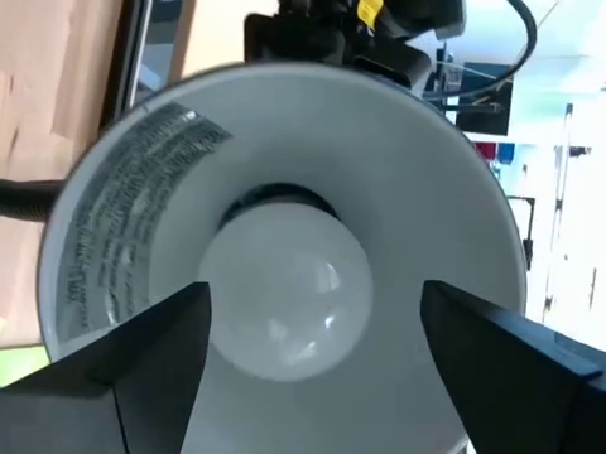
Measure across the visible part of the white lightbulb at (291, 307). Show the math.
Physical size ≈ 7.1 cm
Edges: (272, 204), (305, 378)
Size in pixels = √((305 − 272)² + (378 − 204)²) = 177 px
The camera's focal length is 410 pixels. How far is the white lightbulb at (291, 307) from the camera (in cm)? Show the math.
Distance = focal length × physical size / size in pixels = 410 × 7.1 / 177 = 16.4 cm
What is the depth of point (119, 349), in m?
0.068
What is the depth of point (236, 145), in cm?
13.6
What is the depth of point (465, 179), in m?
0.116
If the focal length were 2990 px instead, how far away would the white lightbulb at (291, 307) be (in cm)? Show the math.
Distance = focal length × physical size / size in pixels = 2990 × 7.1 / 177 = 119.9 cm
